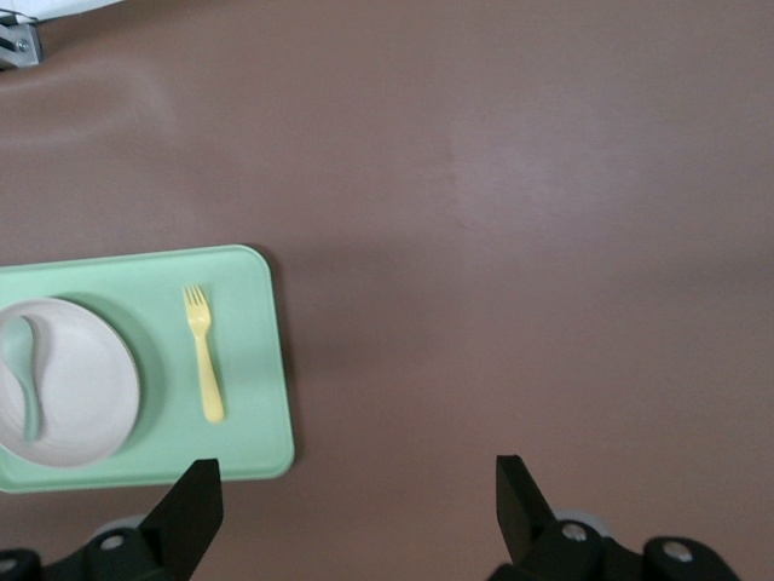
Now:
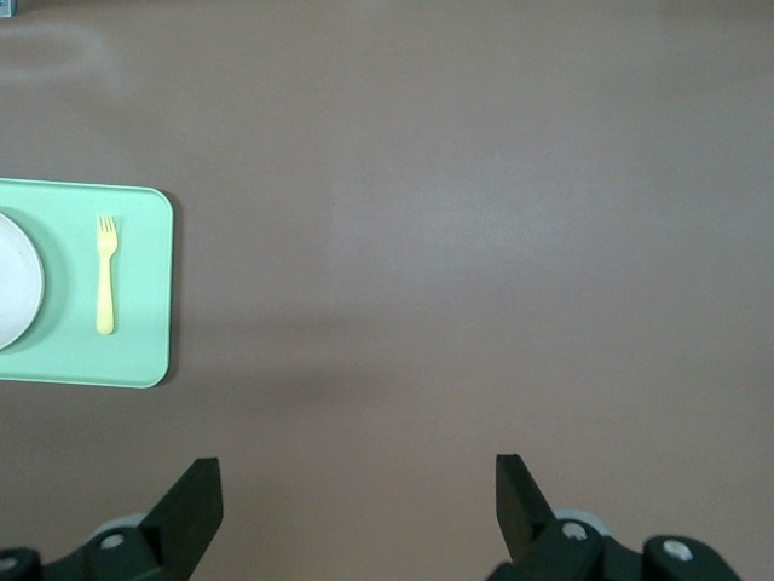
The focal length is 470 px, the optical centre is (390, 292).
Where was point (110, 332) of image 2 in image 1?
[221, 418]
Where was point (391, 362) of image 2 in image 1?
[558, 408]
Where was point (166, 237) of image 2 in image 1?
[266, 300]
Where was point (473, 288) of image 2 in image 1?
[653, 306]
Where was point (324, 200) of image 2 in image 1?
[452, 225]
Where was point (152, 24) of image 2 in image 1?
[204, 40]
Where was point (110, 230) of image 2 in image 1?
[200, 302]
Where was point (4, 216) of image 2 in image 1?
[76, 304]
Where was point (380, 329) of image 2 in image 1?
[541, 372]
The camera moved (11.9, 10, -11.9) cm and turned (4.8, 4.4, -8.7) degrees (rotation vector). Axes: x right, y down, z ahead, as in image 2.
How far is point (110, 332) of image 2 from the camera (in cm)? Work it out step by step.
In image 1: (221, 418)
Lens distortion: small
Without the rotation = (221, 418) rotated by (-4.8, -4.4, 8.7) degrees = (153, 434)
Disparity in y = 434 - 332 = 102 px
Pixels from centre = 434 - 292 = 142 px
Depth = (focal length × move down - pixels from centre × move ahead) / disparity = (470 × 10 - 142 × (-11.9)) / 102 = (4700 - (-1689.8)) / 102 = 6389.8 / 102 = 62.6 cm
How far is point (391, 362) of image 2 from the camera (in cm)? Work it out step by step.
In image 1: (558, 408)
Lens distortion: small
Without the rotation = (558, 408) rotated by (-4.8, -4.4, 8.7) degrees = (500, 469)
Disparity in x = 500 - 391 = 109 px
Pixels from centre = 500 - 390 = 110 px
Depth = (focal length × move right - pixels from centre × move ahead) / disparity = (470 × 11.9 - 110 × (-11.9)) / 109 = (5593 - (-1309)) / 109 = 6902 / 109 = 63.3 cm
